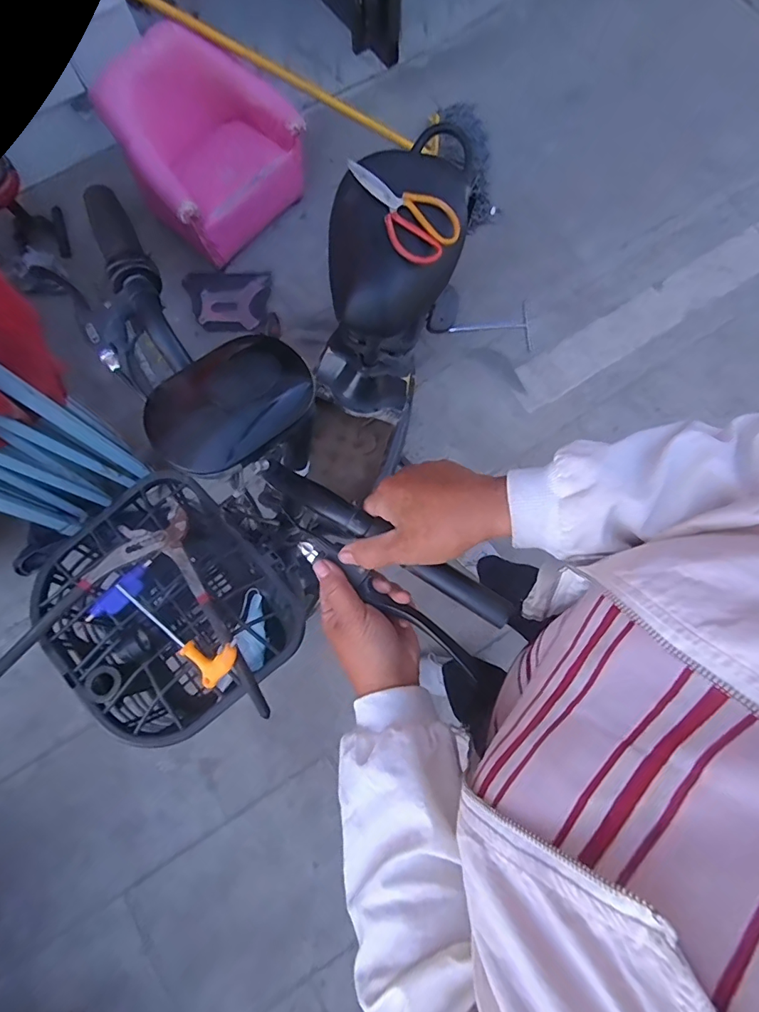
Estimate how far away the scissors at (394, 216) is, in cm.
74.0
